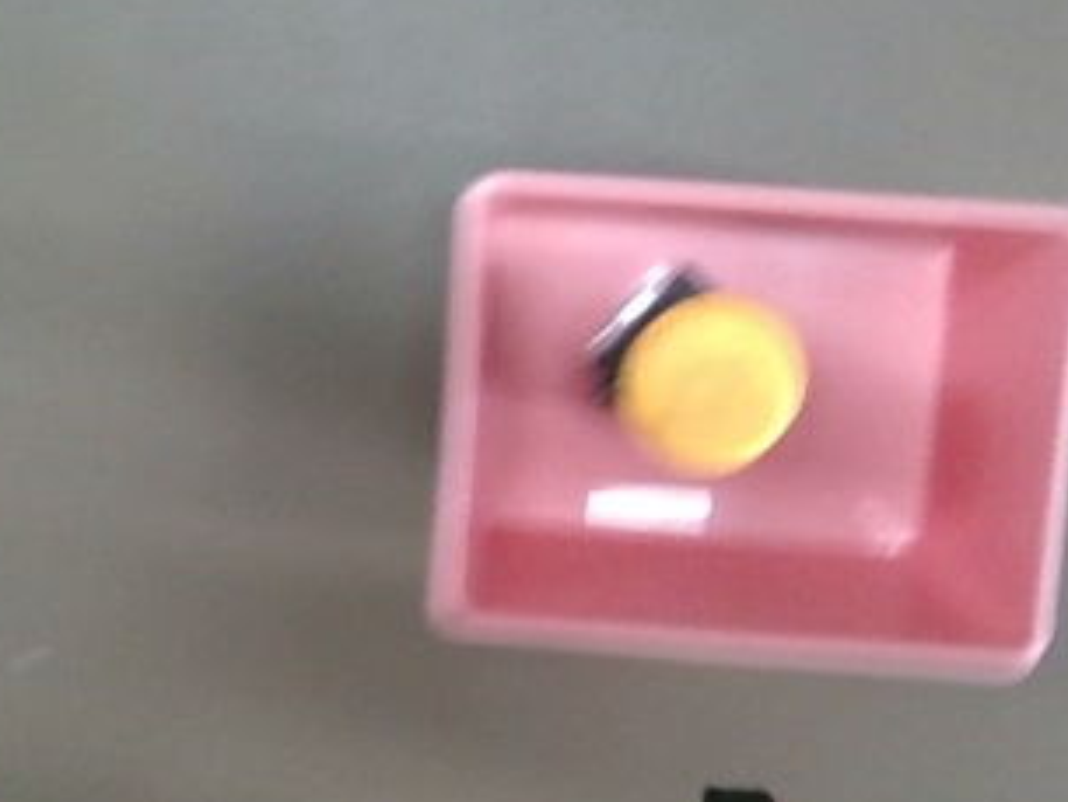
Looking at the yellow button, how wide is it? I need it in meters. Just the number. 0.042
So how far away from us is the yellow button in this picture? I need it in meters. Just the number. 0.300
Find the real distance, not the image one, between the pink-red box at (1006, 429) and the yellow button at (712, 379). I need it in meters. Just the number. 0.097
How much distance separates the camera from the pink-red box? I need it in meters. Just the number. 0.344
